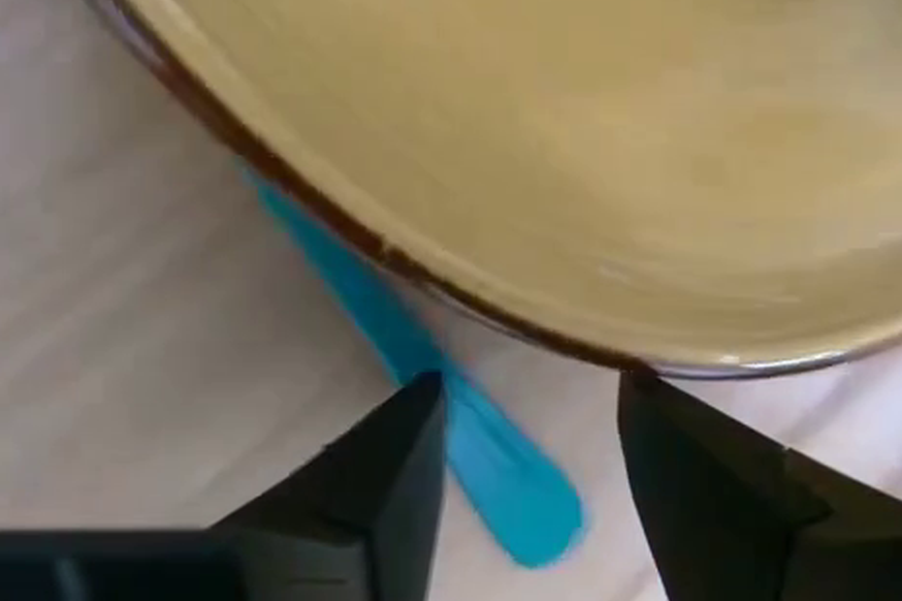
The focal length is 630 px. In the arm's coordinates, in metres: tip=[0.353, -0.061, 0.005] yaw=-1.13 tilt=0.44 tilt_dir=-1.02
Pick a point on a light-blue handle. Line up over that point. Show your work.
Light-blue handle: pixel (485, 452)
Where the gripper would land: (522, 389)
Error right in the image ~ -0.008 m
Error up in the image ~ -0.012 m
Image right, in the arm's axes = (cos(yaw), sin(yaw)) = (cos(-1.13), sin(-1.13)) = (0.427, -0.904)
Image up, in the arm's axes = (-sin(yaw), cos(yaw)) = (0.904, 0.427)
Move = error right * image right + error up * image up = -0.008 * (0.427, -0.904) + (-0.012) * (0.904, 0.427) = (-0.014, 0.002) m
Goal = tip + move = (0.353, -0.061) + (-0.014, 0.002) = (0.339, -0.059) m
Length of the move = sqrt((-0.014)**2 + 0.002**2) = 0.014 m
Lined up before the move (within 0.02 m)? 0.014 < 0.02, so yes
